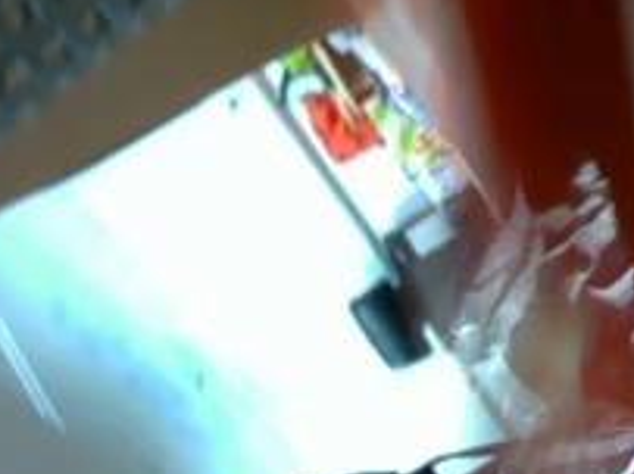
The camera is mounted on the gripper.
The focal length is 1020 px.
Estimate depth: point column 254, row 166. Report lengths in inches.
That's 115.2 inches.
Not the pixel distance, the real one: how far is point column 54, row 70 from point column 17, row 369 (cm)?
Close to 253.5 centimeters.
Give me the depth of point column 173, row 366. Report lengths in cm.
Point column 173, row 366 sits about 306.6 centimeters away.
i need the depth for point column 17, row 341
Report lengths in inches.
The camera is 114.7 inches from point column 17, row 341.
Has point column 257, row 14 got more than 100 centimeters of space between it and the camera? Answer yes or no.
no
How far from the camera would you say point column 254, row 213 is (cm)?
Point column 254, row 213 sits about 296.7 centimeters away.
